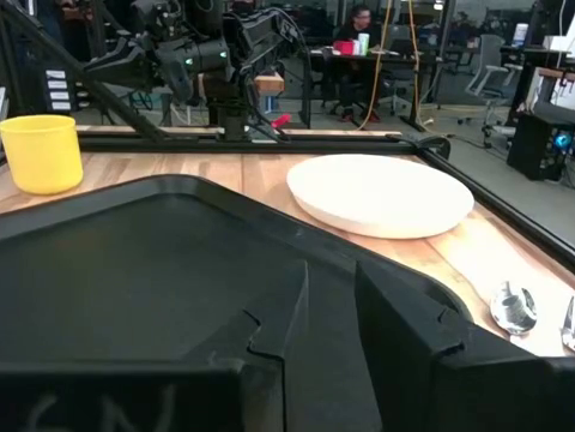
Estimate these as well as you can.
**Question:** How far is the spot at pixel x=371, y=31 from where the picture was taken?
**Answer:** 3634 millimetres.

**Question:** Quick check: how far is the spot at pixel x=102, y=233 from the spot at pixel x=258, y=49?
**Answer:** 410 millimetres.

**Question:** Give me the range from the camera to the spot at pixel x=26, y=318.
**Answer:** 326 millimetres.

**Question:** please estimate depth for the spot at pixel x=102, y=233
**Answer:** 453 millimetres.

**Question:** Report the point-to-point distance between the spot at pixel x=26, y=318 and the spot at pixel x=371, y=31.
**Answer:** 3909 millimetres.

